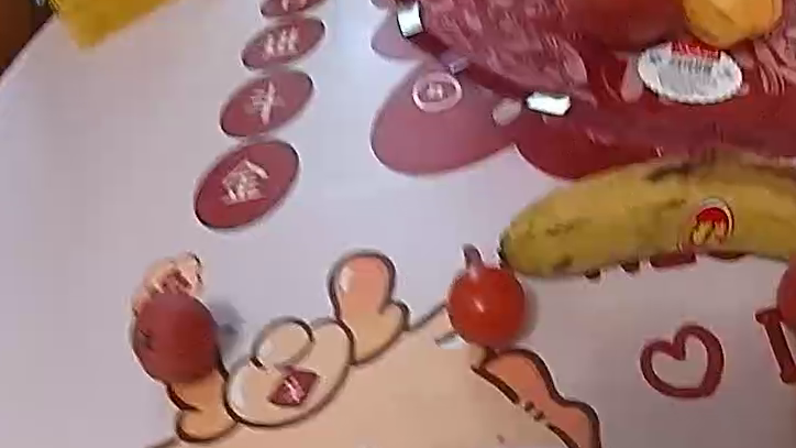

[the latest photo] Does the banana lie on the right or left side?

Right

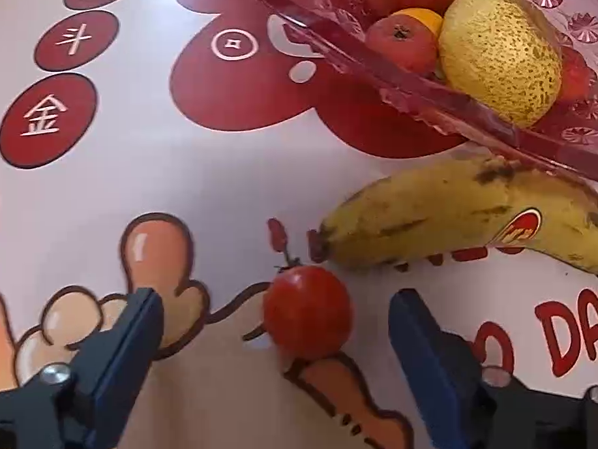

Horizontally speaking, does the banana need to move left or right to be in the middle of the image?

Left

